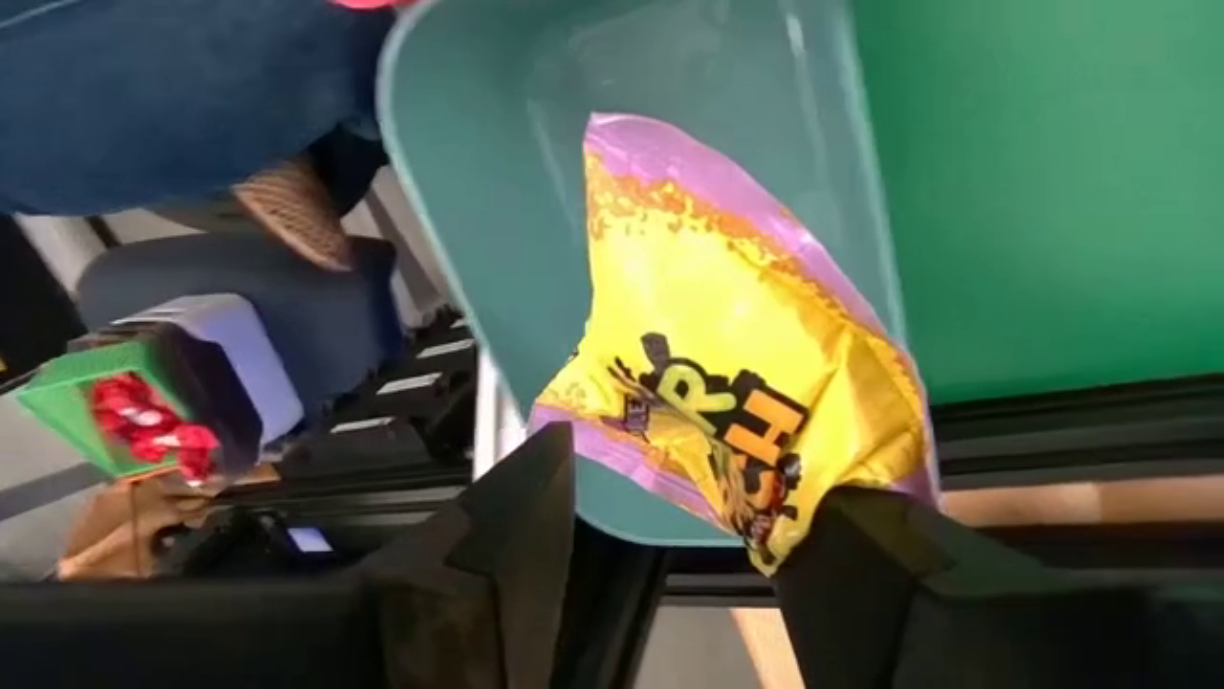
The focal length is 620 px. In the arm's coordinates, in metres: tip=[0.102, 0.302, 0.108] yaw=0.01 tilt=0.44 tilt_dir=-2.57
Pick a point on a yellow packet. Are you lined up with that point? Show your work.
Yellow packet: at (737, 393)
Spot straight below the gripper: (668, 445)
Gap right in the image ≈ 0.011 m
Gap up in the image ≈ 0.020 m
Image right, in the arm's axes = (cos(yaw), sin(yaw)) = (cos(0.01), sin(0.01)) = (1.000, 0.010)
Image up, in the arm's axes = (-sin(yaw), cos(yaw)) = (-0.010, 1.000)
Move = gap right × image right + gap up × image up = 0.011 × (1.000, 0.010) + 0.020 × (-0.010, 1.000) = (0.011, 0.020) m
Goal = tip + move = (0.102, 0.302) + (0.011, 0.020) = (0.113, 0.322) m
Distance to move = √(0.011² + 0.020²) = 0.023 m
Lined up (within 0.02 m)? 0.023 ≥ 0.02, so no
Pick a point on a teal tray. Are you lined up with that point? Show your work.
Teal tray: at (503, 67)
Spot straight below the gripper: (668, 445)
Gap right in the image ≈ -0.083 m
Gap up in the image ≈ 0.041 m
Image right, in the arm's axes = (cos(yaw), sin(yaw)) = (cos(0.01), sin(0.01)) = (1.000, 0.010)
Image up, in the arm's axes = (-sin(yaw), cos(yaw)) = (-0.010, 1.000)
Move = gap right × image right + gap up × image up = -0.083 × (1.000, 0.010) + 0.041 × (-0.010, 1.000) = (-0.083, 0.040) m
Goal = tip + move = (0.102, 0.302) + (-0.083, 0.040) = (0.019, 0.342) m
Distance to move = √((-0.083)² + 0.040²) = 0.092 m
Lined up (within 0.02 m)? 0.092 ≥ 0.02, so no
